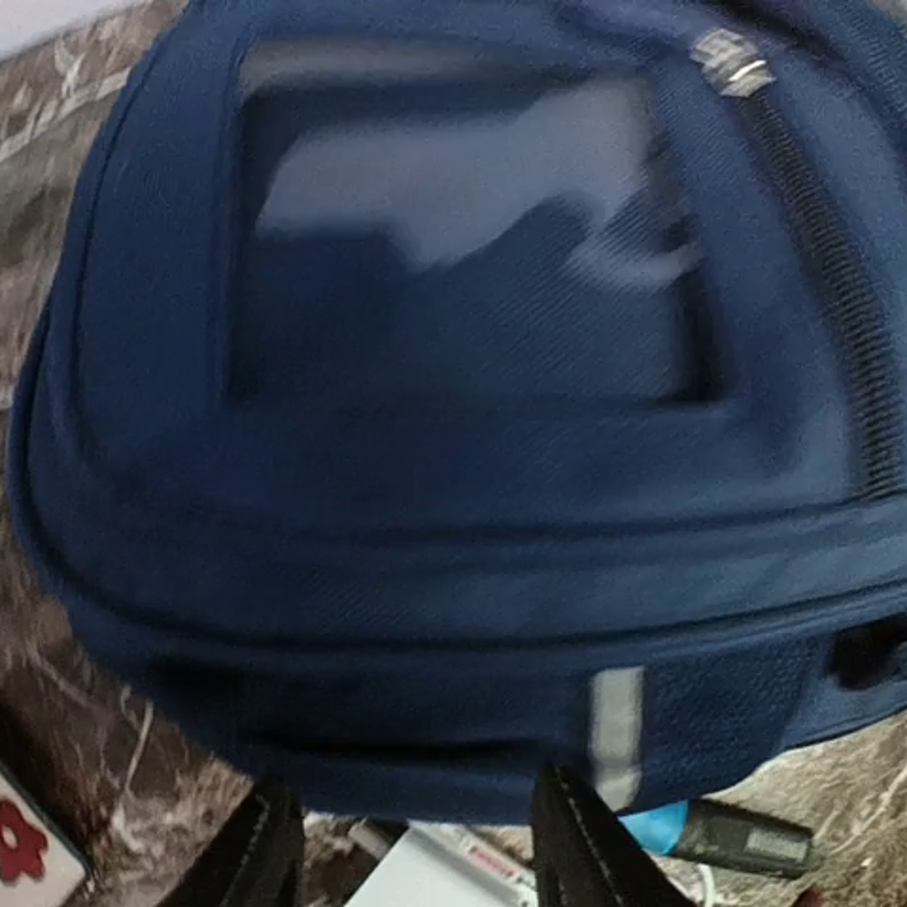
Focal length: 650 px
### If only the zip slider at (734, 65) can be moved, which way, right or left, should it go in the camera image to line up with the gripper?
left

### Is nudging the zip slider at (734, 65) to the right in the camera frame the way to close the gap between it and the gripper?
no

